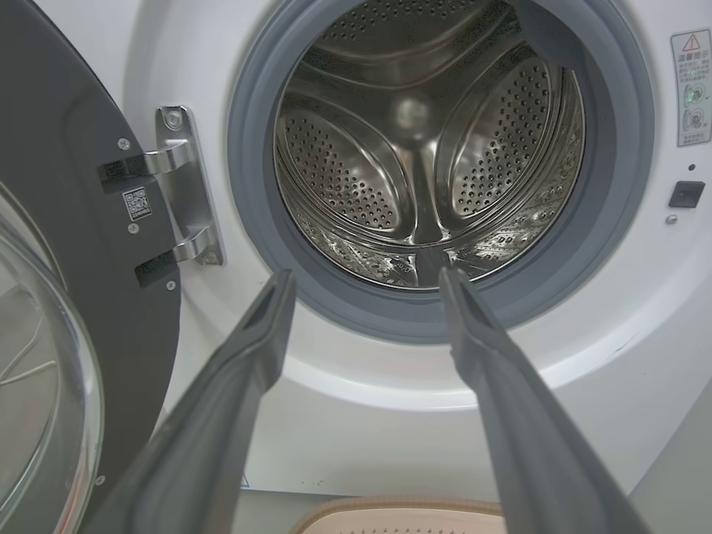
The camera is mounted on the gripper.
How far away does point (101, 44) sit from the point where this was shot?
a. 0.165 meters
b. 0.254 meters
b
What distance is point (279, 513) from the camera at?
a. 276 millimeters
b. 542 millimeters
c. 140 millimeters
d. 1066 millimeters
b
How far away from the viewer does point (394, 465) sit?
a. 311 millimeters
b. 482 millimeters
b
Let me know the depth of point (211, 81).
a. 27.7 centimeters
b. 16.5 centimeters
a
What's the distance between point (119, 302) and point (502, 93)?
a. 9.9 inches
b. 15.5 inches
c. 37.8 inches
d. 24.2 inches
d
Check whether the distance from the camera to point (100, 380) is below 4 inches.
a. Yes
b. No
b
